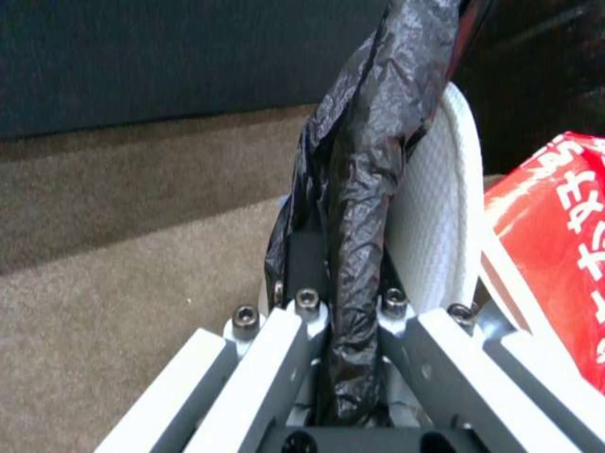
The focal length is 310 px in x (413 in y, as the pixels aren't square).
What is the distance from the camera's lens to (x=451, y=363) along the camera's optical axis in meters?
0.07

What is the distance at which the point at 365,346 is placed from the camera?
0.09m

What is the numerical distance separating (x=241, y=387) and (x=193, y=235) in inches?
16.80

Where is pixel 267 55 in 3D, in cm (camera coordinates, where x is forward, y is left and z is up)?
(29.3, 3.2, 12.0)

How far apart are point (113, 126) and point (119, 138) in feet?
0.83

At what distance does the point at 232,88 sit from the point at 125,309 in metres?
0.26

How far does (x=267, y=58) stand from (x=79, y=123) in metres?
0.17

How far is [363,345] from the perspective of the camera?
0.09 m

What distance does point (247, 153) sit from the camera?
559mm

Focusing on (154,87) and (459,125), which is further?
(154,87)

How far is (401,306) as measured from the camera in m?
0.10

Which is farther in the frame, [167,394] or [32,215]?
[32,215]

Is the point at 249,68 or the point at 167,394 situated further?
the point at 249,68

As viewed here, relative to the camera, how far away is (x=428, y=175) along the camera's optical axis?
4.93 inches

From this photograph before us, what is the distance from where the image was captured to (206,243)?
47.0 centimetres

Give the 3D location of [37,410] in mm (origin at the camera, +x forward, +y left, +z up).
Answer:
(329, 284, -151)

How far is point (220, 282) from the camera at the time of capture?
45.4 centimetres

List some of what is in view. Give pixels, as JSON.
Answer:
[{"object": "black liner", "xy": [353, 252]}]
